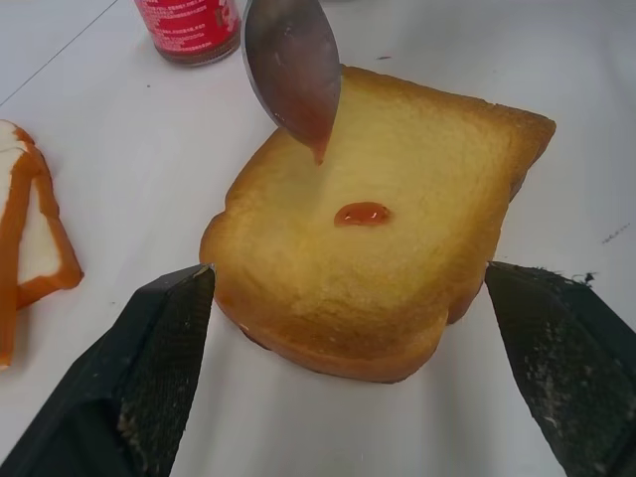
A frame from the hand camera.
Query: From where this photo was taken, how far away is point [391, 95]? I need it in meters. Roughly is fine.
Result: about 0.18 meters
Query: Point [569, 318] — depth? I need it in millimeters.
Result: about 69 millimeters
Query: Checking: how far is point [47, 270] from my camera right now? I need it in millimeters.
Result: about 163 millimeters
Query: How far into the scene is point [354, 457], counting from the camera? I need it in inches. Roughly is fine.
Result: about 5 inches
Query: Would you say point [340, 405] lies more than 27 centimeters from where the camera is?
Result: no
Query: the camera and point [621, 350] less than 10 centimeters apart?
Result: yes
